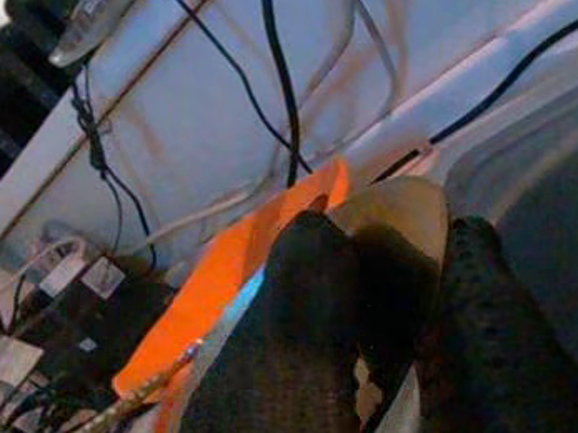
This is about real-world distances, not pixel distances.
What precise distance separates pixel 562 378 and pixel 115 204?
0.690m

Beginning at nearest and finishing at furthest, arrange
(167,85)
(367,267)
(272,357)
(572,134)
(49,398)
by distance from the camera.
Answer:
(272,357), (367,267), (572,134), (167,85), (49,398)

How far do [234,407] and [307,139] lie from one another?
0.496 metres

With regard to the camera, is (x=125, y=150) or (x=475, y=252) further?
(x=125, y=150)

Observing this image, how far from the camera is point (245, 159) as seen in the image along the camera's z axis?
58.4cm

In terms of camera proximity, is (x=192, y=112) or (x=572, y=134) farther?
(x=192, y=112)

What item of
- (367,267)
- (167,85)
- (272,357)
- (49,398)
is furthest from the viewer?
(49,398)

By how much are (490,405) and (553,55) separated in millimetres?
413

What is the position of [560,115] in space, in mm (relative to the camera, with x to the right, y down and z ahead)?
(159, -59, 377)

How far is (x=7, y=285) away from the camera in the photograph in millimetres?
825

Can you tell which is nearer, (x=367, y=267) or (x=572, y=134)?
(x=367, y=267)

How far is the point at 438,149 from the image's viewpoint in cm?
48.0

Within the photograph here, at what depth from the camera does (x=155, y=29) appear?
1.737 feet

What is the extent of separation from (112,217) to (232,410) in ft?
2.295

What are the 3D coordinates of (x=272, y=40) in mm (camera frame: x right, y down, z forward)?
(-11, -110, 412)

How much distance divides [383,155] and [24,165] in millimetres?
416

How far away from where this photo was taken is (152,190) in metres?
0.673

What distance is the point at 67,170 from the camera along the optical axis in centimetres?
72.3

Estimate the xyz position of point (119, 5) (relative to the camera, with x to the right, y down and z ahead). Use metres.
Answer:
(-0.128, -0.159, 0.501)

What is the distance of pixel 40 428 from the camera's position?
2.113 ft

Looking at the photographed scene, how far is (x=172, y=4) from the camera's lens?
506 mm

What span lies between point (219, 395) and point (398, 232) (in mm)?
41

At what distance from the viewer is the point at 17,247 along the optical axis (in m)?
0.862
